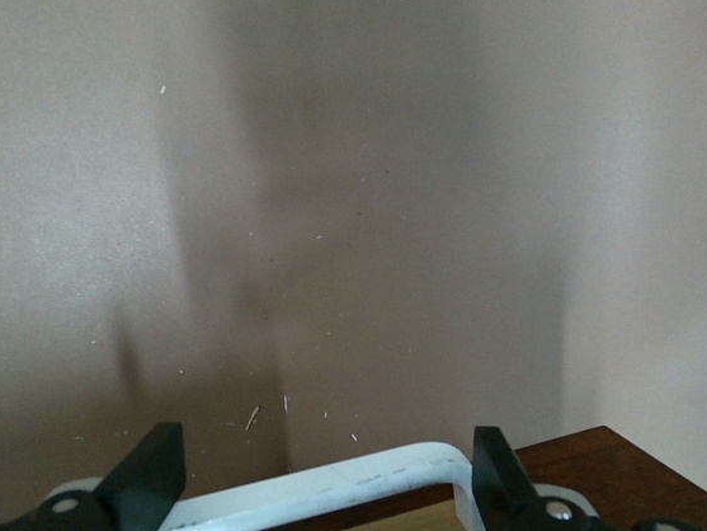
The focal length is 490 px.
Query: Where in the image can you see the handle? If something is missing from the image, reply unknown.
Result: (314,490)
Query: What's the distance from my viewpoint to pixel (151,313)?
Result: Roughly 25.5 centimeters.
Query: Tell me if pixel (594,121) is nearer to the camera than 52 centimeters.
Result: yes
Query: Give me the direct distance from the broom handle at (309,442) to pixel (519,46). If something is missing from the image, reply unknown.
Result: unknown
